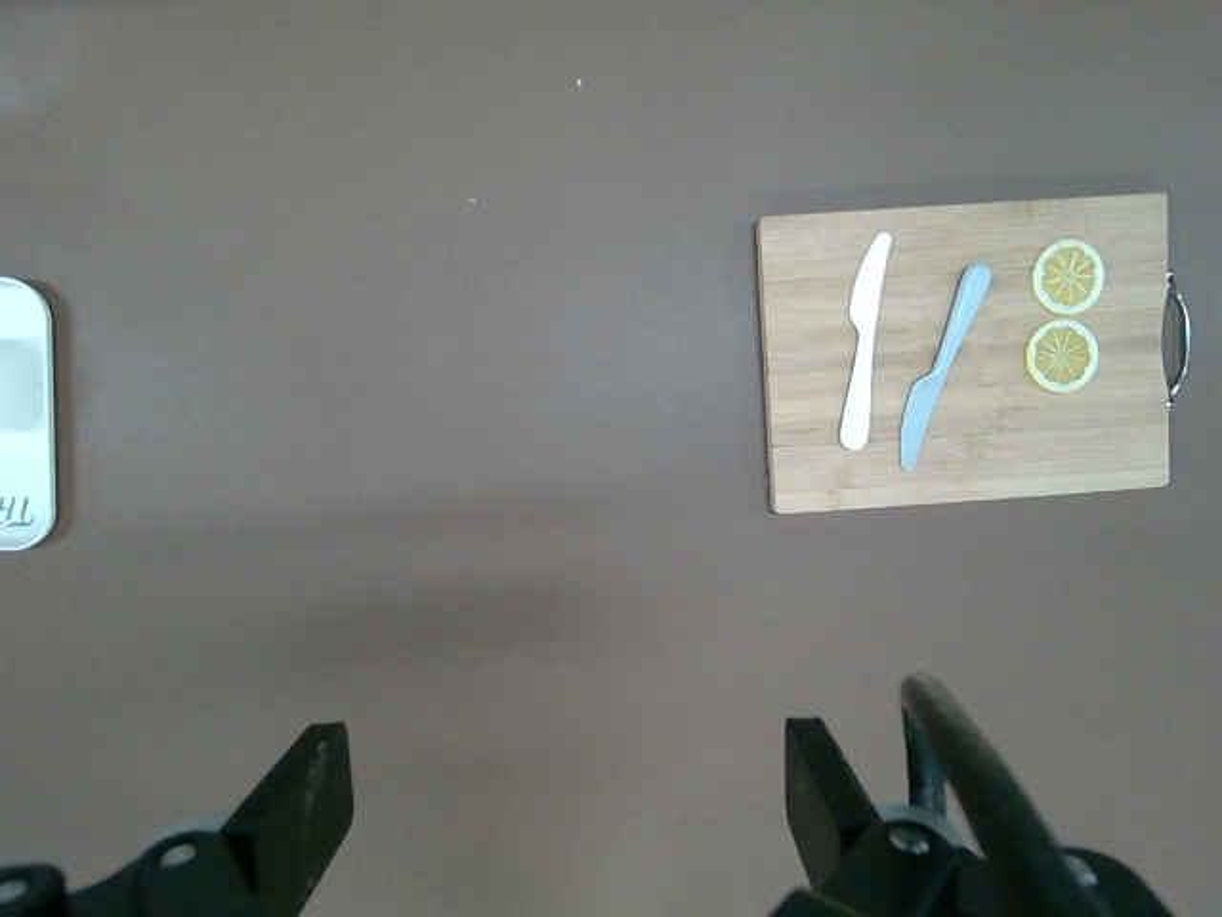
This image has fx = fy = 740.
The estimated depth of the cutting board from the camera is 0.60 m.
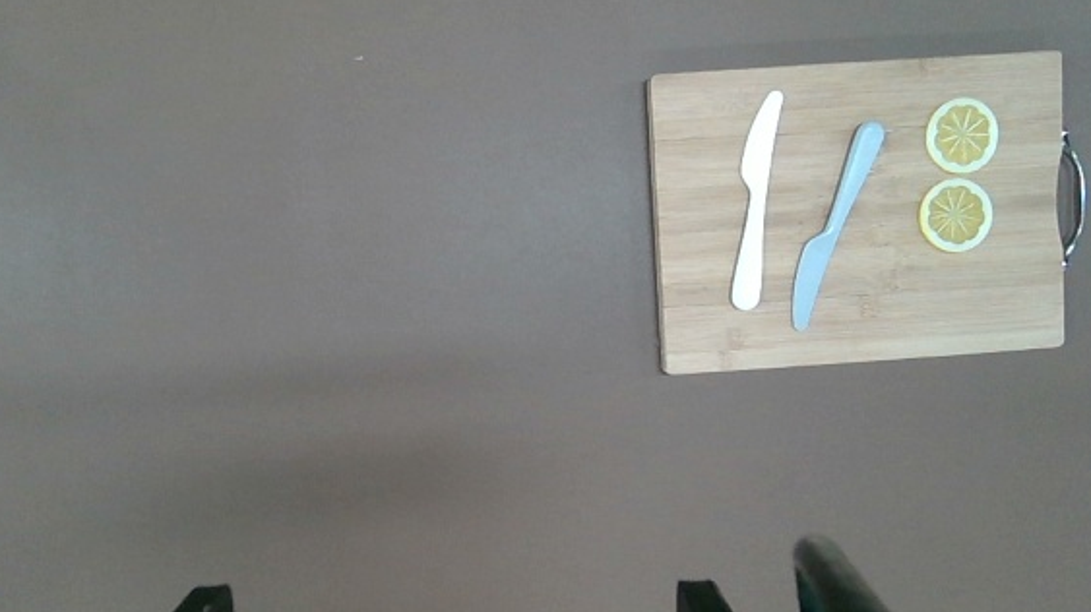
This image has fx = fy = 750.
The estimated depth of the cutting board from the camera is 0.60 m.
